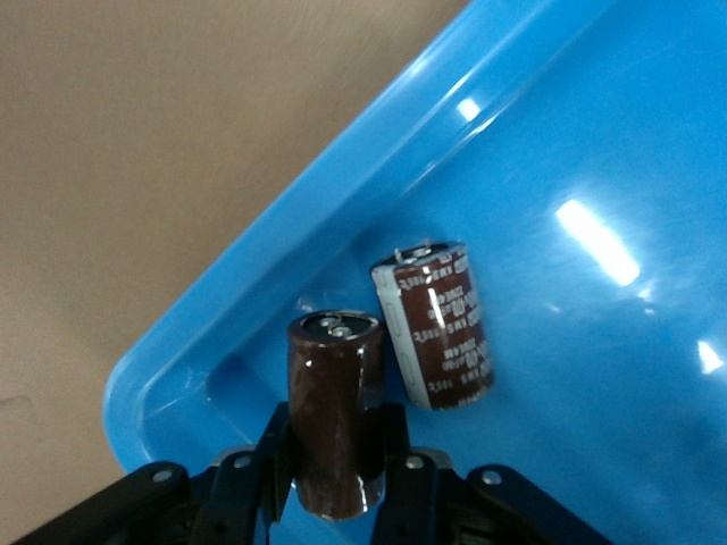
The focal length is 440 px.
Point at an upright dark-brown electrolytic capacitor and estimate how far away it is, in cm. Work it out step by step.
Position in the image: (332, 416)
Opposite edges: (336, 310), (336, 519)
Size in pixels = 519 - 310 = 209 px
True size ≈ 6.5 cm
Depth = focal length × true size / size in pixels = 440 × 6.5 / 209 = 13.7 cm
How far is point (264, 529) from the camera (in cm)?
10.1
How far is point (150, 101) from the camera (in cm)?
15.1
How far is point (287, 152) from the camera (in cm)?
14.9
